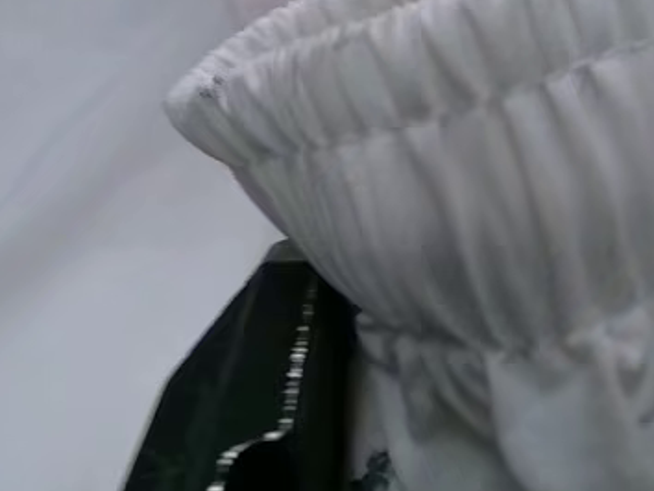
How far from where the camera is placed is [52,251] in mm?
198

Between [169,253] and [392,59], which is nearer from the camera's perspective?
[392,59]

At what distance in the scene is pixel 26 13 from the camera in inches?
8.84

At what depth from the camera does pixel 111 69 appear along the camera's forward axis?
0.707 feet

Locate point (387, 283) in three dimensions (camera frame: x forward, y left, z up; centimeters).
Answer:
(6.1, -0.5, -0.3)

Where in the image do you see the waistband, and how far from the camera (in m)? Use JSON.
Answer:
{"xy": [477, 124], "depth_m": 0.055}

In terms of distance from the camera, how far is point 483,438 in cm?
6.0

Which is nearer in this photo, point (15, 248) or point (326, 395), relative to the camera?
point (326, 395)

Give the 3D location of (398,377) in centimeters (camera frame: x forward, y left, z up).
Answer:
(6.5, -0.6, -1.2)

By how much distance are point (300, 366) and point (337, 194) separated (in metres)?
0.01

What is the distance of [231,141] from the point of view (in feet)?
0.22

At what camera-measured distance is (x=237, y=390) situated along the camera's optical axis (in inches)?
2.46

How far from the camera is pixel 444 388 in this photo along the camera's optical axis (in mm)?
61

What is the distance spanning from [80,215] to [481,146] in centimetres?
16.4

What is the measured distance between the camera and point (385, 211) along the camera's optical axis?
59mm
